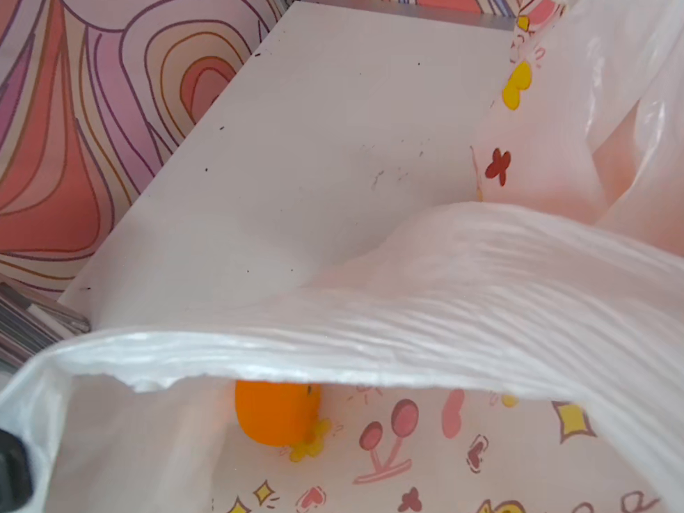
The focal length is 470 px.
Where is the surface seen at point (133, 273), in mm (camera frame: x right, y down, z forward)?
(-242, 22, 562)

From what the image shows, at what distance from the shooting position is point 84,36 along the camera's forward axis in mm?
589

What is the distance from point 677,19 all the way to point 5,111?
630 millimetres

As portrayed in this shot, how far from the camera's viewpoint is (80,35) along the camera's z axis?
1.921 feet

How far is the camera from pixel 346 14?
64.1 centimetres

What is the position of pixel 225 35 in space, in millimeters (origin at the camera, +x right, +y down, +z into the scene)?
(-165, -293, 709)

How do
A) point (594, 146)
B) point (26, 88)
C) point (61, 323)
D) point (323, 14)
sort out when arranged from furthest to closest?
point (323, 14), point (26, 88), point (61, 323), point (594, 146)

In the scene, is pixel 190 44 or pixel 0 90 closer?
pixel 0 90

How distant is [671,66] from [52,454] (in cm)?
27.5

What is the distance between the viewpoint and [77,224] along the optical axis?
646mm

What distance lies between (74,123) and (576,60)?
0.584 metres

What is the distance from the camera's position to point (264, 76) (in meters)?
0.648

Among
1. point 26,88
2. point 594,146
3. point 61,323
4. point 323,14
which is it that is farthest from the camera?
point 323,14

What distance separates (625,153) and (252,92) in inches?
19.91

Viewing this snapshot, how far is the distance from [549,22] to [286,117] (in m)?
0.382

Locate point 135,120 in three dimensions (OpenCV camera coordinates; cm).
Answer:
(-27.4, -16.6, 65.8)

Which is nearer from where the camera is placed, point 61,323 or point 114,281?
point 61,323

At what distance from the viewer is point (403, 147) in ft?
1.592

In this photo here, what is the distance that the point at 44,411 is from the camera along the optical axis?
11.7 centimetres

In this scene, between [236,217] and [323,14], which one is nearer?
[236,217]

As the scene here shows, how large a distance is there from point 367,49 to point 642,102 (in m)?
0.413

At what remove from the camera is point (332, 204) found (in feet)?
1.604

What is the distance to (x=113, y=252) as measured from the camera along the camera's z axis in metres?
0.597
